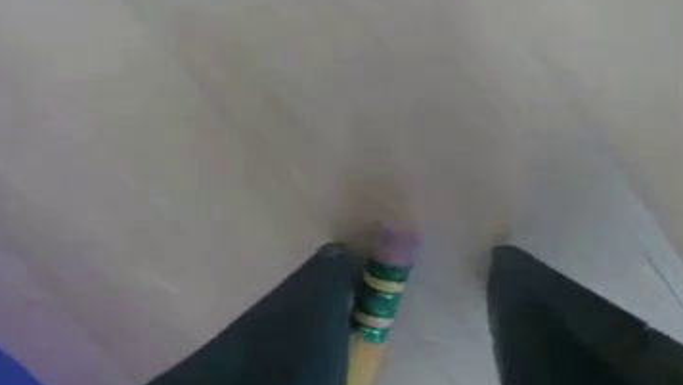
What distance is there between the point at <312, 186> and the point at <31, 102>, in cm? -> 4.7
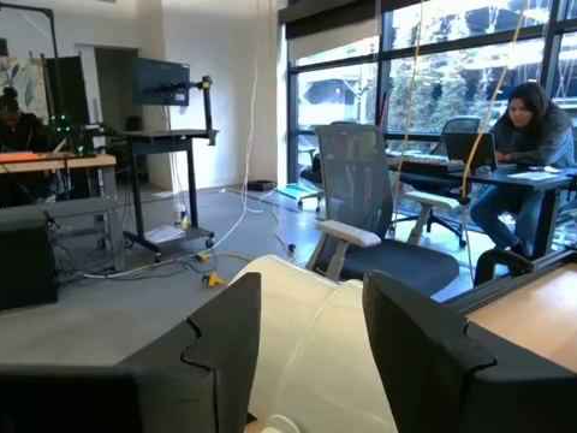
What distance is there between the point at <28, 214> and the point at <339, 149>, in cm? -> 178.1
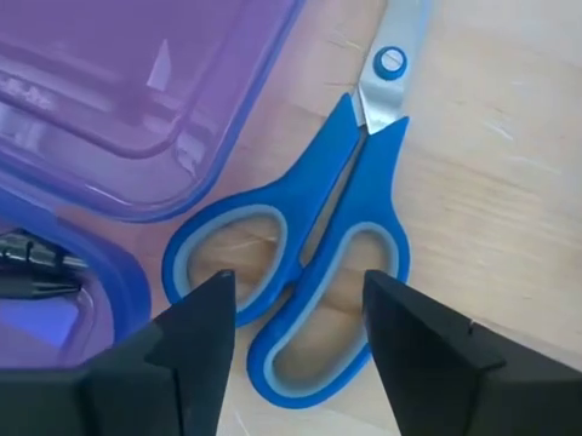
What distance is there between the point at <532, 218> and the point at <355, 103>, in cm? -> 7.1
